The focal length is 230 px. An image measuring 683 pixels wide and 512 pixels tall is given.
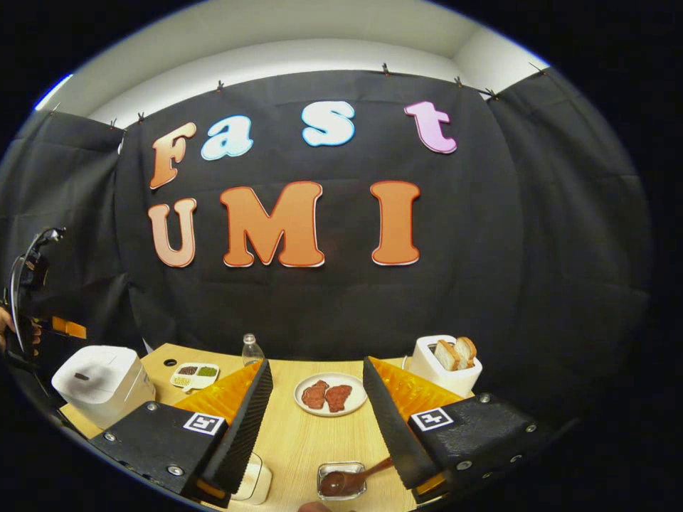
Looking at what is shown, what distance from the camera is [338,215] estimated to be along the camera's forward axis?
2.389 ft

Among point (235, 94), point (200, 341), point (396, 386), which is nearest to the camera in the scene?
point (396, 386)

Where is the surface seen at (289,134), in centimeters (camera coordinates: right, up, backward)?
(-17.0, 49.1, -69.3)

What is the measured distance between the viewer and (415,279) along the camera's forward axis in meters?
0.746

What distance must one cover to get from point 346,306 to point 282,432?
500 millimetres

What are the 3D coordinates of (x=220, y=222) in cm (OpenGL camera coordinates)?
(-43.6, 14.0, -74.0)

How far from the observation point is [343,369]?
0.664 metres

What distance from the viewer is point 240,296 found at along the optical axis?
0.780 meters

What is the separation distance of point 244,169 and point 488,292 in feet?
3.394

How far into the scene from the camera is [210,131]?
68.4 centimetres

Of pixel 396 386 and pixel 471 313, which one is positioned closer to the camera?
pixel 396 386

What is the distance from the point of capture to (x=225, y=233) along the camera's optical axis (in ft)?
2.449

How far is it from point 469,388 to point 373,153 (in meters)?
0.814

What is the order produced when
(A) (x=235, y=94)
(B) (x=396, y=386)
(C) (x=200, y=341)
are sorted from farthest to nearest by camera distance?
(C) (x=200, y=341) → (A) (x=235, y=94) → (B) (x=396, y=386)

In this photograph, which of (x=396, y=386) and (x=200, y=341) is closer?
(x=396, y=386)

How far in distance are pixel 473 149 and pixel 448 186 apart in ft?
0.811

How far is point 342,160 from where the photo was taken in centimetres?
70.6

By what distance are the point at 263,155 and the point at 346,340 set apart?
0.812 m

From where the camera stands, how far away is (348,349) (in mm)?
783

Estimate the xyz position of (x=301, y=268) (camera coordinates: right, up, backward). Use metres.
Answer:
(-0.133, -0.047, -0.754)

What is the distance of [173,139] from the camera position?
2.232ft

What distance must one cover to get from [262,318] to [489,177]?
3.516ft

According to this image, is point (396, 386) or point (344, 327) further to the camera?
point (344, 327)
